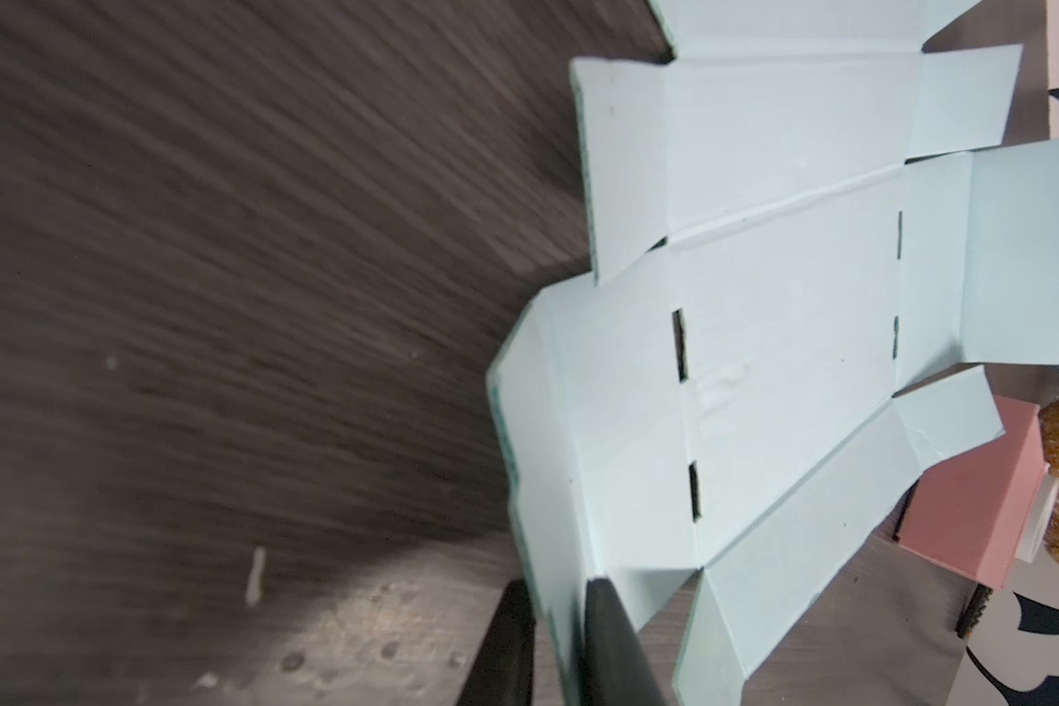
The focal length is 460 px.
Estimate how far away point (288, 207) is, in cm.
7.2
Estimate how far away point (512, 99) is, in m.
0.09
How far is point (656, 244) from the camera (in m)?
0.11
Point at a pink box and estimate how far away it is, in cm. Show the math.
Location: (967, 514)
Opposite edges: (947, 567), (1012, 399)
Size in the image = √((1012 - 947)² + (567 - 399)²) = 180 px
Real size ≈ 10.5 cm
Depth = focal length × real size / size in the image = 460 × 10.5 / 180 = 26.8 cm
